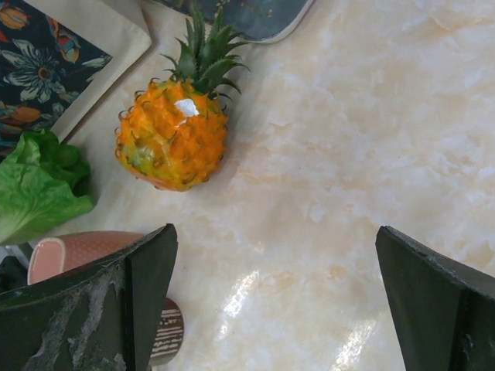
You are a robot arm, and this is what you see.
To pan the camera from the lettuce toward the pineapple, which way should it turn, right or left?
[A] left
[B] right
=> [B] right
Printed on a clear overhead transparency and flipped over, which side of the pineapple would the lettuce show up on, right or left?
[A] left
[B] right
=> [B] right
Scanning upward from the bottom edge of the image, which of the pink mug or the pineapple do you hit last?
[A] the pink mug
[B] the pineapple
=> [B] the pineapple
